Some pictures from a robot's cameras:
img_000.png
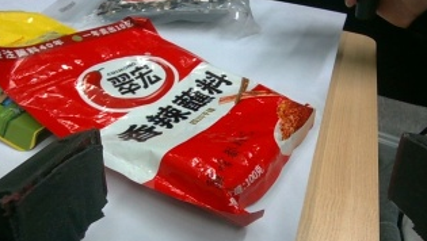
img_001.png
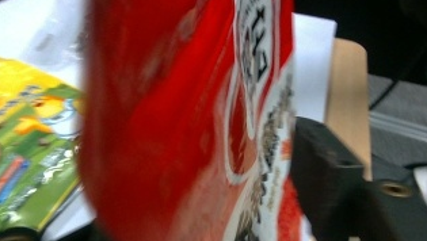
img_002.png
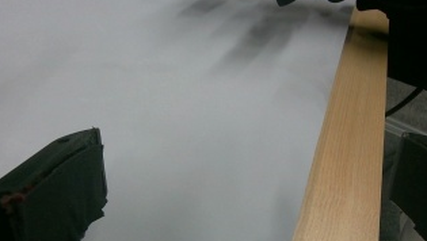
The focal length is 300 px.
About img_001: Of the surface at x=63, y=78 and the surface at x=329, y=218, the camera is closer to the surface at x=329, y=218.
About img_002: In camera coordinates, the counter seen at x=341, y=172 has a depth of 20.3 cm.
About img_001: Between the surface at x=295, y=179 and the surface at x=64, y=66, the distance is 32.5 cm.
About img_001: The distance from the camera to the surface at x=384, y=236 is 6.0 cm.
